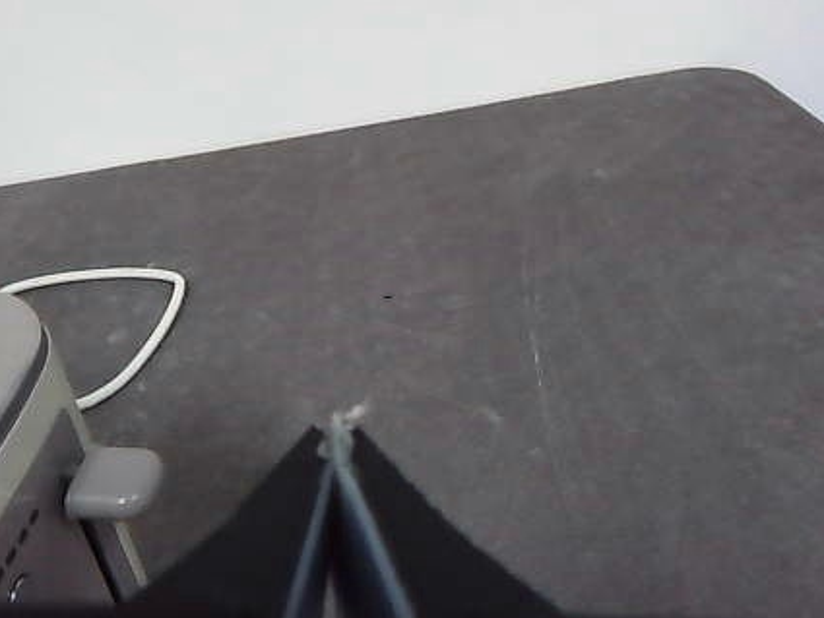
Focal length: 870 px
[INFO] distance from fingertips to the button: 0.186 m.
